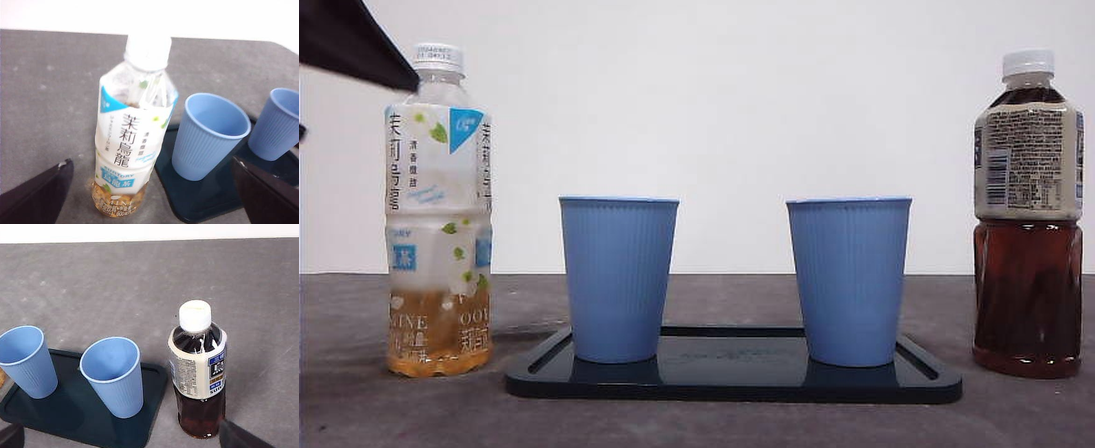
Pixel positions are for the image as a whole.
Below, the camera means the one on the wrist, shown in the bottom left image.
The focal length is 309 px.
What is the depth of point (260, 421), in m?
0.43
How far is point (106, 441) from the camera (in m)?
0.45
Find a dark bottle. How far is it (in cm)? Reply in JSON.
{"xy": [199, 371], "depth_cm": 32.3}
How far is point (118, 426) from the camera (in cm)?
46.5
